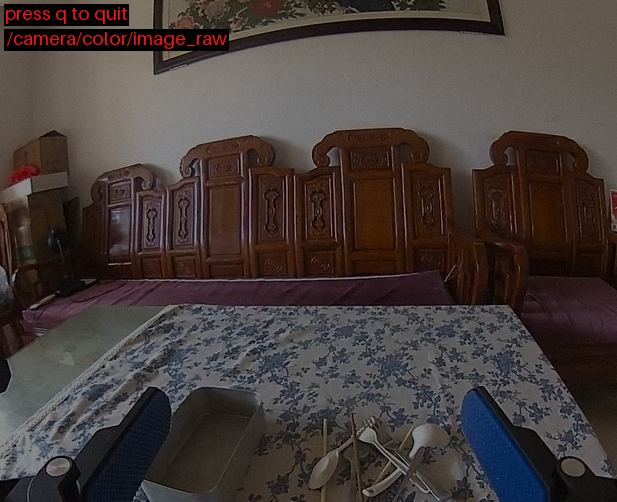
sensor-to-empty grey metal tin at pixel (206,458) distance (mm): 425
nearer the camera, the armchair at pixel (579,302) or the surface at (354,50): armchair at pixel (579,302)
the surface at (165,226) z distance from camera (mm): 1796
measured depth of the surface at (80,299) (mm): 1557
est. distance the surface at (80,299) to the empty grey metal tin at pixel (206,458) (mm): 1535
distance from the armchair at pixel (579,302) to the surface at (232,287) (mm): 1396
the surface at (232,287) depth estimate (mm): 1518
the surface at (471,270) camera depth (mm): 1045
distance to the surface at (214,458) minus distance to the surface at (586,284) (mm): -728
